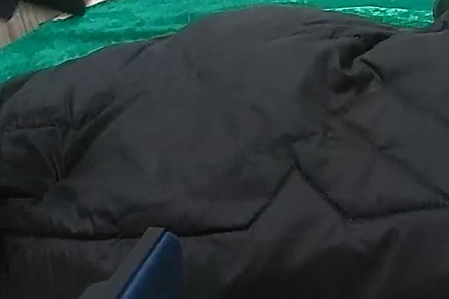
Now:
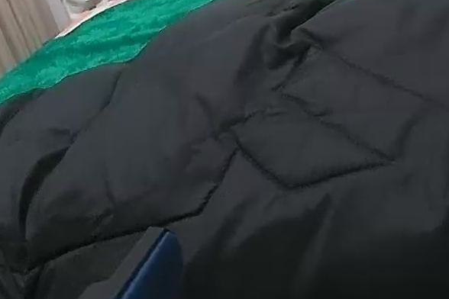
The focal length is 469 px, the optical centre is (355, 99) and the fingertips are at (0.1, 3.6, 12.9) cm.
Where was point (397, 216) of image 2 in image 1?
out of view
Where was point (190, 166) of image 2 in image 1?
[240, 177]
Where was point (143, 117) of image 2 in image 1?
[180, 121]
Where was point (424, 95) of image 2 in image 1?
out of view
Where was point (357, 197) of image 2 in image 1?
[422, 235]
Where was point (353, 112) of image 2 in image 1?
[417, 149]
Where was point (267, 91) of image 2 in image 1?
[329, 115]
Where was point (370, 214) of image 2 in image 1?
[435, 254]
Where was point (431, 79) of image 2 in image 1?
out of view
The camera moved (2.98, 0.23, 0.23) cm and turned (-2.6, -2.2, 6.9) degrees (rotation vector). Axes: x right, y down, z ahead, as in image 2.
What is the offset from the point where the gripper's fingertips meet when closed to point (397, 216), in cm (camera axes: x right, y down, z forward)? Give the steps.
Match in image 1: out of view, so can't triangulate
Depth by eye: about 13.9 cm
Right of the camera = (x - centre x) * depth / focal length = (397 - 355) * 13.9 / 469 = 1.2 cm
Down from the camera = (y - centre y) * depth / focal length = (216 - 99) * 13.9 / 469 = 3.5 cm
Offset = (right, down, depth) - fingertips = (1.2, 3.5, 13.9) - (0.1, 3.6, 12.9) = (1.1, -0.1, 1.0) cm
Is that point where the fingertips would close? maybe
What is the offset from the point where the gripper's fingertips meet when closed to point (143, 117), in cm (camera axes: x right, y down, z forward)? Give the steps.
Match in image 1: (180, 121)
Lens distortion: too large to triangulate
Depth by eye: about 19.8 cm
Right of the camera: about -9.6 cm
Down from the camera: about 0.8 cm
Offset = (right, down, depth) - fingertips = (-9.6, 0.8, 19.8) - (0.1, 3.6, 12.9) = (-9.7, -2.8, 6.9) cm
Is that point where the fingertips would close? no
